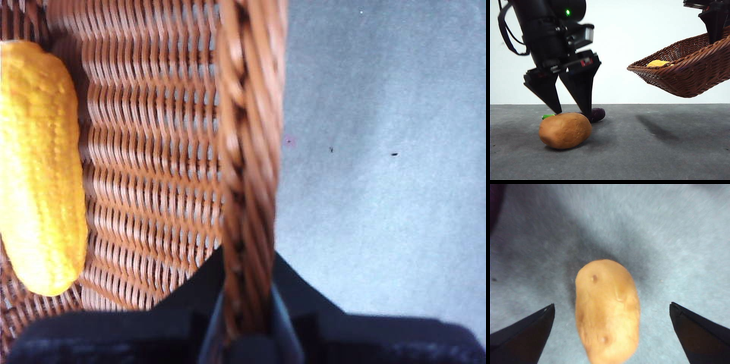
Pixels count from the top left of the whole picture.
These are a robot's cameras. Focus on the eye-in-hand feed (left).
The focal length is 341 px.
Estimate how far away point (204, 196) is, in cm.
17.4
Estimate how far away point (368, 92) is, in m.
0.294
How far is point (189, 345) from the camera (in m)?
0.053
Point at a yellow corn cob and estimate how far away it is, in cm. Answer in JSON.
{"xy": [42, 162], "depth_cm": 18.4}
